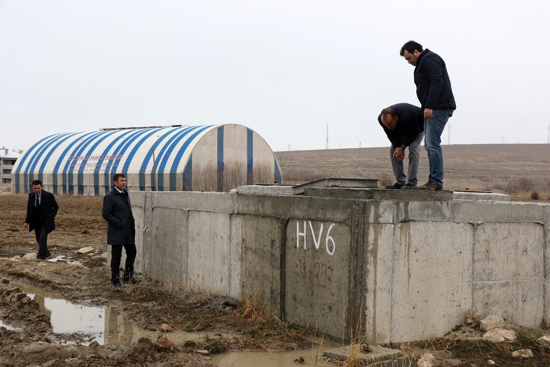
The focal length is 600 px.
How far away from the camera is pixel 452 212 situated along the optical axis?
654cm

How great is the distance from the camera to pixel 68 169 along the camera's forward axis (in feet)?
131

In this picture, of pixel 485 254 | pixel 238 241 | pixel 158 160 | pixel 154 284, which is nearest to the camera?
pixel 485 254

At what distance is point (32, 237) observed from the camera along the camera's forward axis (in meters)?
16.5

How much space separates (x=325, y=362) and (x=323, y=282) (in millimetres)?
1042

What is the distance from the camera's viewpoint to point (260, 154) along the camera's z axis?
39.5 metres

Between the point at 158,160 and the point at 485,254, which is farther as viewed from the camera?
the point at 158,160

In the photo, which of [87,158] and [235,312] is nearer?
[235,312]

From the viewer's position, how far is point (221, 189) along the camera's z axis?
35.6m

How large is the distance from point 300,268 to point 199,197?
8.46ft

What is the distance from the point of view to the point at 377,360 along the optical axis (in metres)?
5.43

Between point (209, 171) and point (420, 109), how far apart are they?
2794 centimetres

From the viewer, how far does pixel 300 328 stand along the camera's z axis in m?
6.84

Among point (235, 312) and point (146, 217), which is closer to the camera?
point (235, 312)

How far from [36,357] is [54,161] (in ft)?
126

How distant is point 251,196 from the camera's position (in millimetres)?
7852

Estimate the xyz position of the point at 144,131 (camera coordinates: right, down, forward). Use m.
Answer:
(-8.74, -3.45, 40.44)

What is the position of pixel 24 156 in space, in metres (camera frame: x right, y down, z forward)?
(-18.61, -1.98, 44.72)

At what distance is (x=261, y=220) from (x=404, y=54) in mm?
2712

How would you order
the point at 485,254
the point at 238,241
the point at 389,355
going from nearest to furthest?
the point at 389,355
the point at 485,254
the point at 238,241

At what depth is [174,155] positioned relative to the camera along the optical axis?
3400 centimetres

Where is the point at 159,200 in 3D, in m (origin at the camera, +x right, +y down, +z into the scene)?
(-1.92, 0.29, 10.04)

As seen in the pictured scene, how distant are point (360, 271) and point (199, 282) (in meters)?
3.47
